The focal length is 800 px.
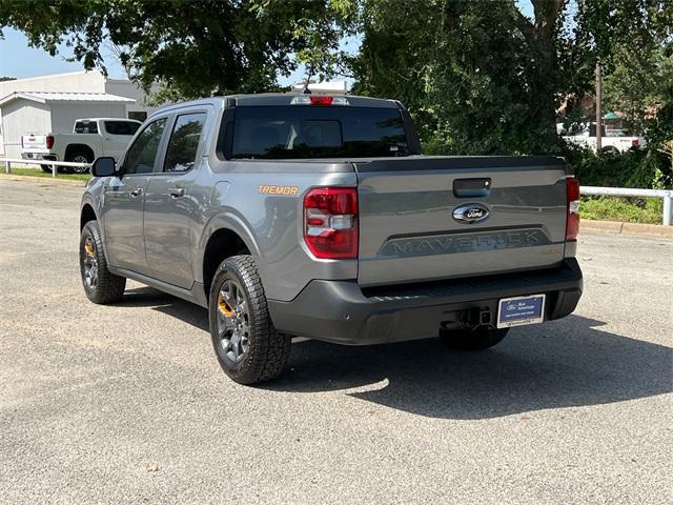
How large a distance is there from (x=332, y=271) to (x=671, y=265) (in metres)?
6.73

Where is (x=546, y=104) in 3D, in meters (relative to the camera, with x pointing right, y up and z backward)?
(4.44, 3.13, -16.97)

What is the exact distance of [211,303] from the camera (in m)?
5.41

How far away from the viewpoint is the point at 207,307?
5.62m

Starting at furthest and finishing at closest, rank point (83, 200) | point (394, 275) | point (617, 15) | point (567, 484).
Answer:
point (617, 15) → point (83, 200) → point (394, 275) → point (567, 484)

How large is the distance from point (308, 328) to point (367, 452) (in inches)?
33.2

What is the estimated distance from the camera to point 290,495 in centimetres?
361

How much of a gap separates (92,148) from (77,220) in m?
14.7

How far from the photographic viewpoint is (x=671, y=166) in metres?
16.3

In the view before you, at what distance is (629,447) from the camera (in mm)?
4129

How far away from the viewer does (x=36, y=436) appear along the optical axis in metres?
4.34

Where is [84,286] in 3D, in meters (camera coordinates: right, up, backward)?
(-2.47, -0.33, -7.86)

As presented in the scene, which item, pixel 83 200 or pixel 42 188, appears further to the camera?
pixel 42 188

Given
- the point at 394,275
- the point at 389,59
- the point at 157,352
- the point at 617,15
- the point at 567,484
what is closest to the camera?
the point at 567,484

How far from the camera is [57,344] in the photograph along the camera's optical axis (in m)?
6.20

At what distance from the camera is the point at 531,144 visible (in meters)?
17.0

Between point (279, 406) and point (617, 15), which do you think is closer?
point (279, 406)

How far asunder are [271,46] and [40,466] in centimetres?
2221

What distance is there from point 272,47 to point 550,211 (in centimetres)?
2099

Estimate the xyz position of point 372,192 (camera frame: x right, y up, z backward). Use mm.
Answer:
(200, 333, -4414)

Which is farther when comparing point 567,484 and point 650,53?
point 650,53

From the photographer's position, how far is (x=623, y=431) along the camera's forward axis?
4.35 meters

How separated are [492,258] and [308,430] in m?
1.52
